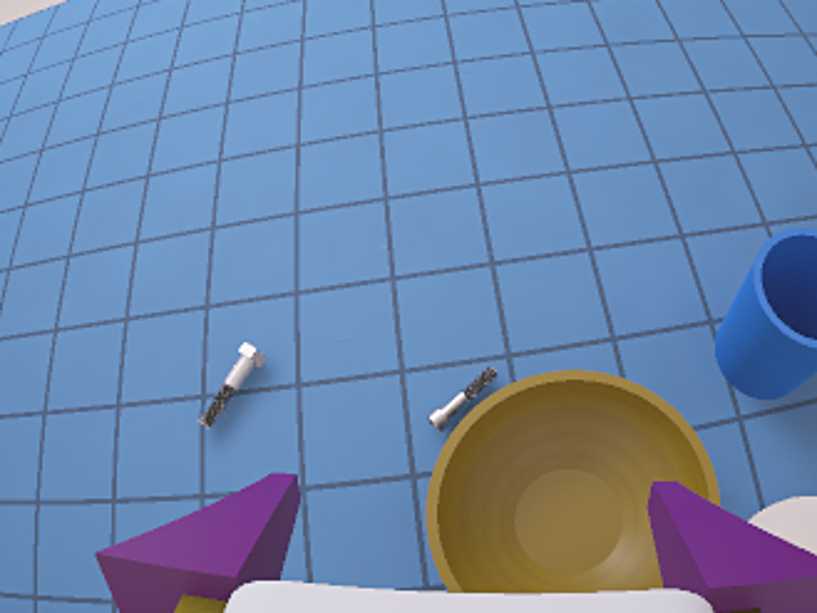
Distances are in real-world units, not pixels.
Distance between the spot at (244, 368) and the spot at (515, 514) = 14 centimetres
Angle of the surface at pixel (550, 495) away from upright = 90 deg
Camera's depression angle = 62 deg
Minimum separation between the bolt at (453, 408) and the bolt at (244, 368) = 8 centimetres
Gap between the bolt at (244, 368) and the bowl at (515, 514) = 10 centimetres
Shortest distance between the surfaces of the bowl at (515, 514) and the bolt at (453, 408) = 2 centimetres
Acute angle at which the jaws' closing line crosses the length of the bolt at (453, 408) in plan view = 44 deg
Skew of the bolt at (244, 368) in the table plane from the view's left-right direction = 59 deg
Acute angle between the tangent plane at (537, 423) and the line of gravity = 45 deg
